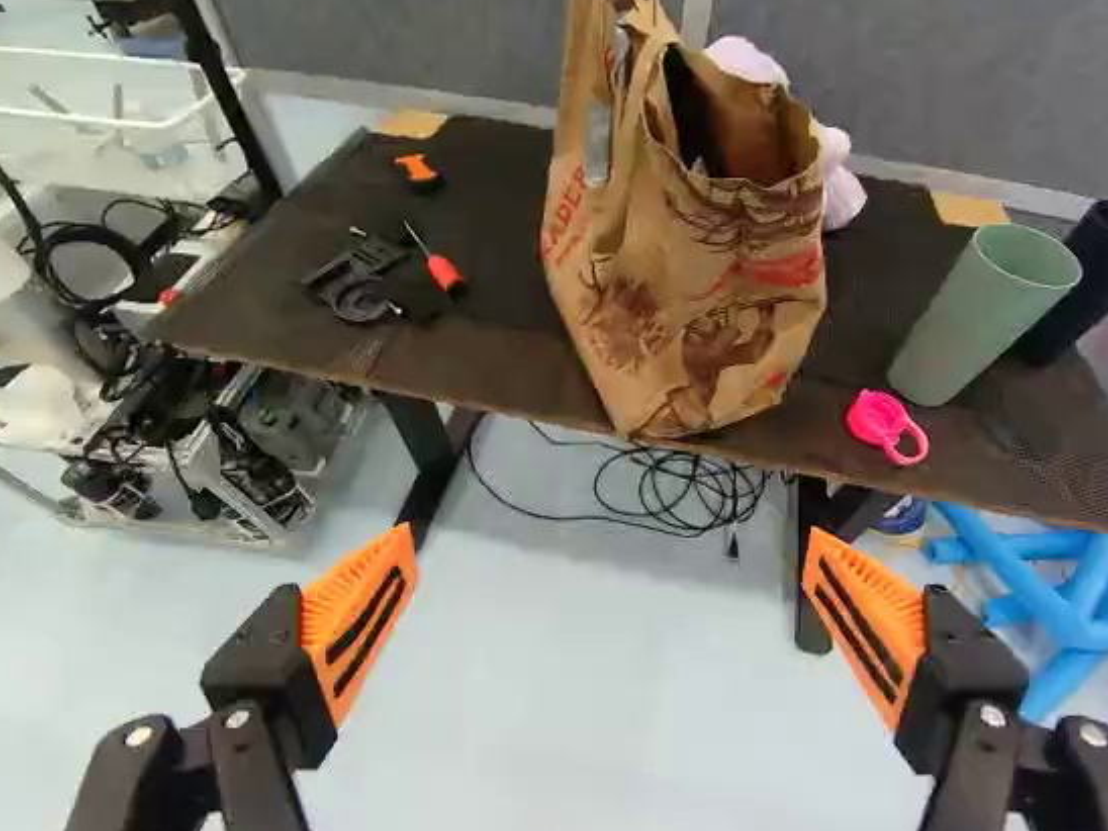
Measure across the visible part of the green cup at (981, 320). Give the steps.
Physical size: about 8.4 cm
Edges: (943, 281), (1008, 347)
Size in pixels = sqrt((1008 - 943)^2 + (347 - 281)^2) = 93 px
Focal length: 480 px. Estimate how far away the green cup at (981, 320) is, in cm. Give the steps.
Depth = focal length * physical size / size in pixels = 480 * 8.4 / 93 = 43.4 cm
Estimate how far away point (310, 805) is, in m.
0.800
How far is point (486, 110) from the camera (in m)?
0.926
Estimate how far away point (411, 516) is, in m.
1.065
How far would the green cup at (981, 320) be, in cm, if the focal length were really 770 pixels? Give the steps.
Depth = focal length * physical size / size in pixels = 770 * 8.4 / 93 = 69.5 cm
